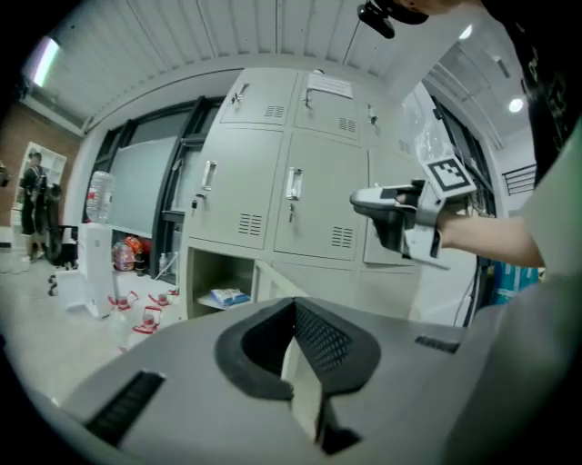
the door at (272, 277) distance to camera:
10.6 inches.
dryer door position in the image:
No dryer door visible.
